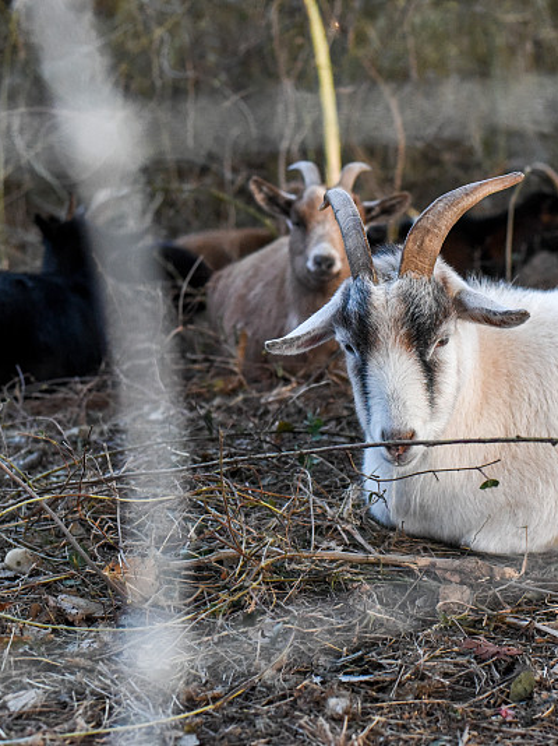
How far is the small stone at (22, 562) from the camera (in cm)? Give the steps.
Edges: (3, 561), (37, 561)
True span: about 11.3 cm
Apparent span = 37 - 3 = 34 px
Focal length: about 960 px
Depth = focal length * true span / apparent span = 960 * 11.3 / 34 = 319.1 cm
